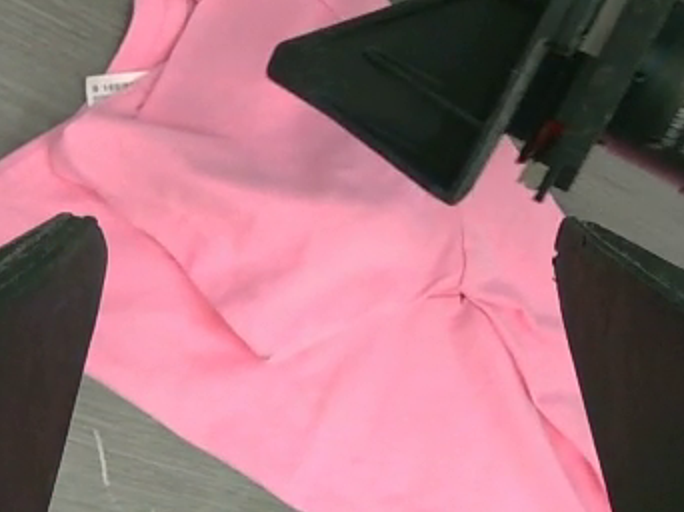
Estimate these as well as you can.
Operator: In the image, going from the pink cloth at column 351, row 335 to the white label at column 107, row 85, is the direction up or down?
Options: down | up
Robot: up
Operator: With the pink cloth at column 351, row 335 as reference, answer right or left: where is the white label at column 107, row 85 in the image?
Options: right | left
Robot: left
